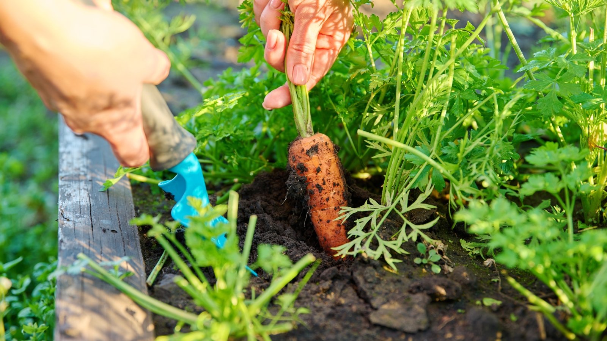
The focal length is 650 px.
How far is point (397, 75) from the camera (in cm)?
58.6
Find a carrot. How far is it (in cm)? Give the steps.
Pixel: (315, 164)
Endpoints: (285, 6), (337, 257)
Size in pixels = sqrt((337 - 285)^2 + (257 - 6)^2) = 256 px
Physical size: about 24.5 cm
Depth = focal length * physical size / size in pixels = 650 * 24.5 / 256 = 62.2 cm
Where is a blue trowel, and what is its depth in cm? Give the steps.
Pixel: (174, 159)
Endpoints: (145, 86), (252, 274)
Size in pixels = sqrt((252 - 145)^2 + (274 - 86)^2) = 216 px
Physical size: about 17.8 cm
Depth = focal length * physical size / size in pixels = 650 * 17.8 / 216 = 53.6 cm
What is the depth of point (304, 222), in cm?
64.3
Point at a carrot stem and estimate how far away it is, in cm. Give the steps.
Pixel: (296, 89)
Endpoints: (285, 4), (306, 136)
Size in pixels = sqrt((306 - 285)^2 + (136 - 4)^2) = 134 px
Physical size: about 12.9 cm
Depth = focal length * physical size / size in pixels = 650 * 12.9 / 134 = 62.6 cm
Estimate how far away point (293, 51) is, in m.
0.599
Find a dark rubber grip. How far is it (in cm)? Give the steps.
Pixel: (163, 132)
Endpoints: (146, 84), (175, 164)
Size in pixels = sqrt((175 - 146)^2 + (164 - 84)^2) = 85 px
Physical size: about 6.9 cm
Depth = focal length * physical size / size in pixels = 650 * 6.9 / 85 = 52.8 cm
